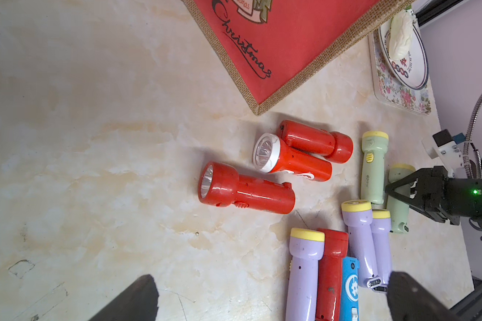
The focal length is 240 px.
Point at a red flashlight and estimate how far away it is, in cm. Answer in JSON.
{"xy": [225, 188], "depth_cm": 25.7}
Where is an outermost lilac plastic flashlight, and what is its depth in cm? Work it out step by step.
Location: (307, 240)
Edges: (288, 284), (317, 286)
Span in pixels = sqrt((317 - 288)**2 + (286 - 284)**2) = 29 px
Physical span ~ 3.7 cm
Depth = focal length * physical span / span in pixels = 240 * 3.7 / 29 = 30.6 cm
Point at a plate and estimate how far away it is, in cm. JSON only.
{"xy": [410, 69], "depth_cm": 61.5}
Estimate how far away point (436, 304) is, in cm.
7.7
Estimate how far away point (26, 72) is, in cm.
22.0
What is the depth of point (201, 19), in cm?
32.0
